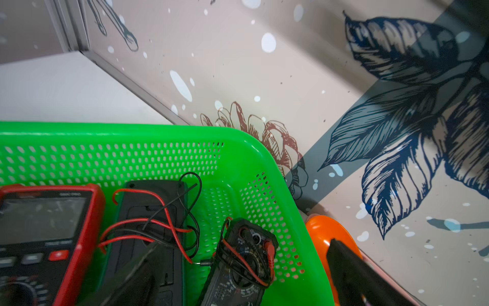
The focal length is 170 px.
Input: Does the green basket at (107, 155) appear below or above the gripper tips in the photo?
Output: above
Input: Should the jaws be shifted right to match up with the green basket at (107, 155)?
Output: no
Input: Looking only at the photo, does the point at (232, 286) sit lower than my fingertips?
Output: yes
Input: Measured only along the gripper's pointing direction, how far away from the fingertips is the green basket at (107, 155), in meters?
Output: roughly 0.111 m
